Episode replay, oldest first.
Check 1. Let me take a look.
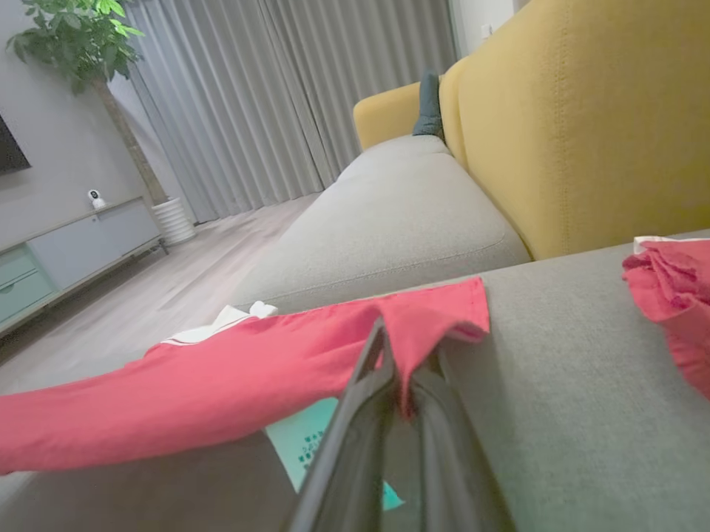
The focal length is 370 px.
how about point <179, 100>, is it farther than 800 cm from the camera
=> Nope
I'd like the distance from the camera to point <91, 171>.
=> I'd estimate 305.7 cm.
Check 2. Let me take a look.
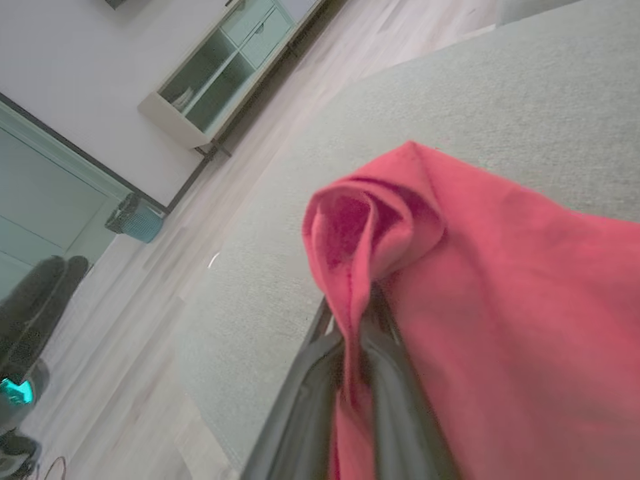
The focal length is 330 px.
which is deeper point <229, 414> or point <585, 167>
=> Point <229, 414>, it's more distant.
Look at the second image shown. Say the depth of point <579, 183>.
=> About 16.6 cm from the camera.
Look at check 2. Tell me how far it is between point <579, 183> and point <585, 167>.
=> Around 1.2 cm, point to point.
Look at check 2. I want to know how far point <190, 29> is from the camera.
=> About 227.0 cm from the camera.
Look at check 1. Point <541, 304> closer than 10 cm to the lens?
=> Nope
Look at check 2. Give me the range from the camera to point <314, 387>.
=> Maybe 6.7 cm.
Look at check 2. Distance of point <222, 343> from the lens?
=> It's about 35.3 cm away.
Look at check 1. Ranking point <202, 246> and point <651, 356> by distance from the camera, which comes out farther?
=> Point <202, 246> is more distant.
